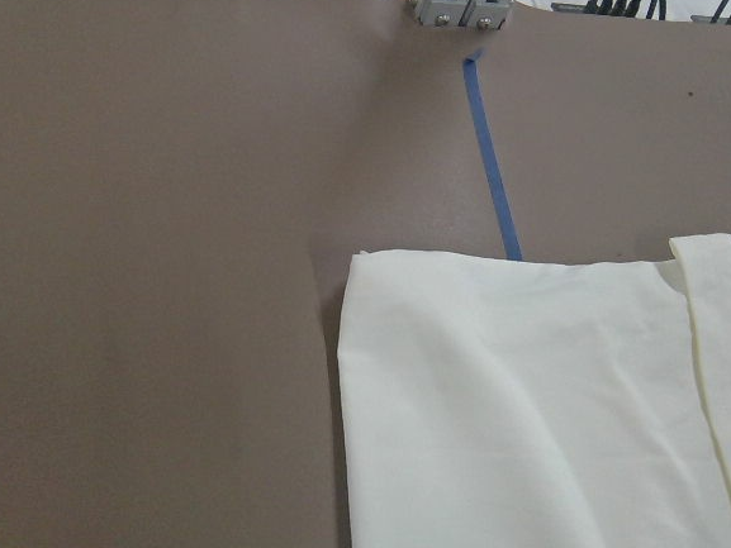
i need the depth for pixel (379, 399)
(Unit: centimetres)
30.7cm
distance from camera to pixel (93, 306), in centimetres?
29.8cm
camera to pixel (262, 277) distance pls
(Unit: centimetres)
32.5cm
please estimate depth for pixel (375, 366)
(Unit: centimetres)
31.3cm
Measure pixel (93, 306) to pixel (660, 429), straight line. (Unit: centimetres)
31.1cm
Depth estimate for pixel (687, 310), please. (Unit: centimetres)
37.7cm
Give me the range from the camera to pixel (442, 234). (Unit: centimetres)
36.3cm
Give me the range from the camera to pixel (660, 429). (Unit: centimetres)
32.9cm
